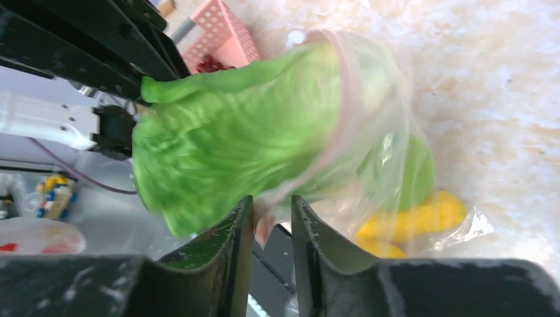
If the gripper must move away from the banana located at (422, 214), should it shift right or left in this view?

left

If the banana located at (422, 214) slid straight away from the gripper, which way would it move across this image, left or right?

right

